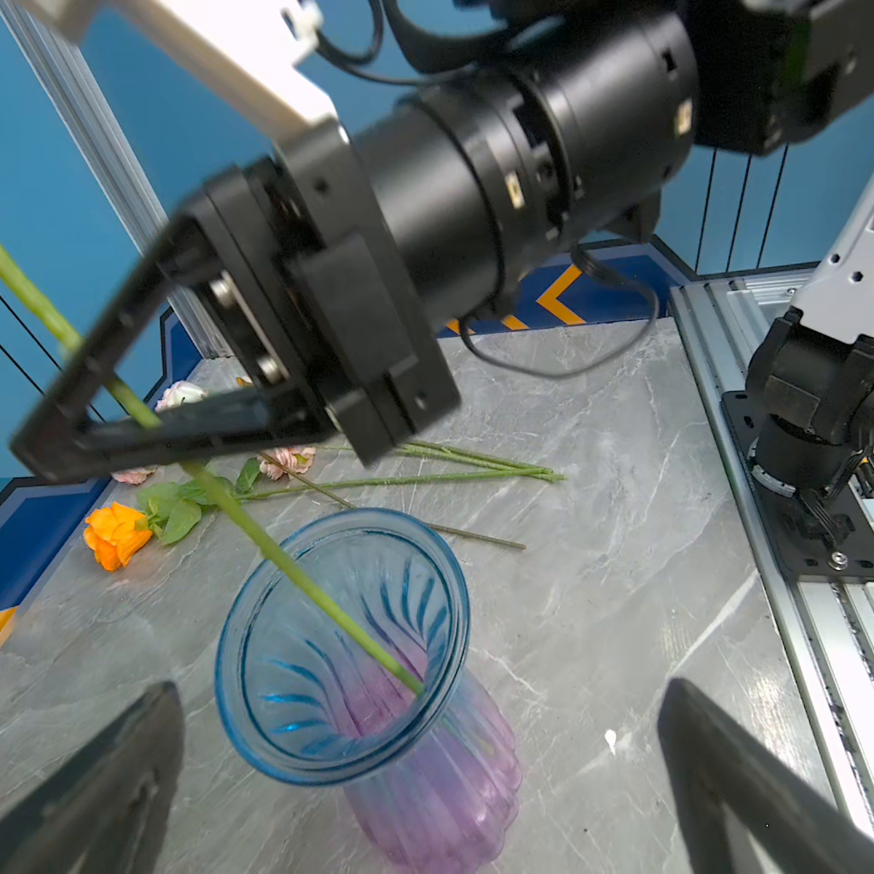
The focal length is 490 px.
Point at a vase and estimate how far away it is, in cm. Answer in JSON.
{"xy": [325, 720], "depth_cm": 20.2}
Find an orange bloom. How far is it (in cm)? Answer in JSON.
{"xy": [116, 535], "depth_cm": 51.5}
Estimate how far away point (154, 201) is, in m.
0.714
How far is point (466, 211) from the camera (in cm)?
12.8
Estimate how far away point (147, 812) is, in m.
0.082
